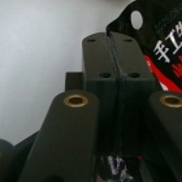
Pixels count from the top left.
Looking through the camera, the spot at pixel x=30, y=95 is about 136mm away.
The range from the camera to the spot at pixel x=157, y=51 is 141mm.
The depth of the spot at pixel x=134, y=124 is 91mm.
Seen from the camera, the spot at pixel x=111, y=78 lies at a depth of 88mm.
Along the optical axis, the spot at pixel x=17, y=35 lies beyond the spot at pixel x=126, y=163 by 48mm.
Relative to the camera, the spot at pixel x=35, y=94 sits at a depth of 137mm.
